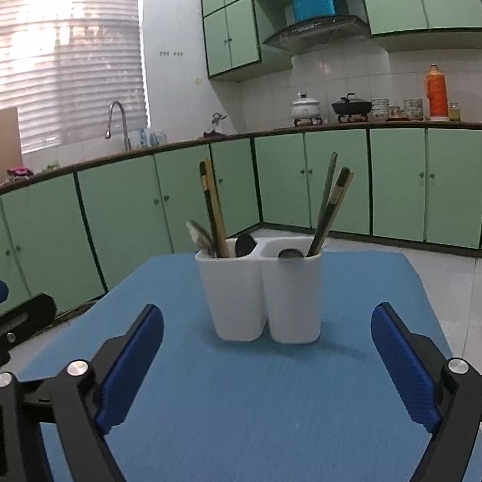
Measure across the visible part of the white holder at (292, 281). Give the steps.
True size ≈ 13.8 cm
Opposite edges: (286, 237), (289, 343)
Size in pixels = sqrt((289 - 286)^2 + (343 - 237)^2) = 106 px
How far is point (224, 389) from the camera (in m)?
0.292
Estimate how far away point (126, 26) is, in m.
1.778
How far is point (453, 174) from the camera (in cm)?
142.0
